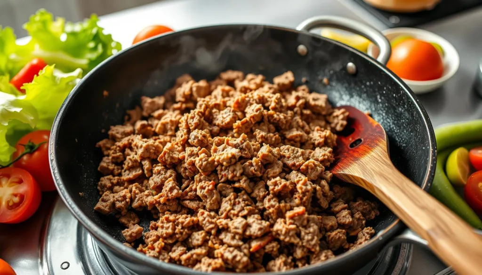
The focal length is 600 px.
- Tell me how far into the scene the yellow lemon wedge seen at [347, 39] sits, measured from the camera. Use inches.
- Approx. 25.5 inches.
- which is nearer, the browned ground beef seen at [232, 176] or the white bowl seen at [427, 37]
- The browned ground beef.
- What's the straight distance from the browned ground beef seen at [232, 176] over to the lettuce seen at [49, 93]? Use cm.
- Approx. 18.8 centimetres.
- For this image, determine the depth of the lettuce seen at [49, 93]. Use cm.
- Approx. 52.2 centimetres.
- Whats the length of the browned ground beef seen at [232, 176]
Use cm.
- Approx. 21.0 centimetres.
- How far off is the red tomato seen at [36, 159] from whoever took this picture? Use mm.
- Approx. 506 millimetres.
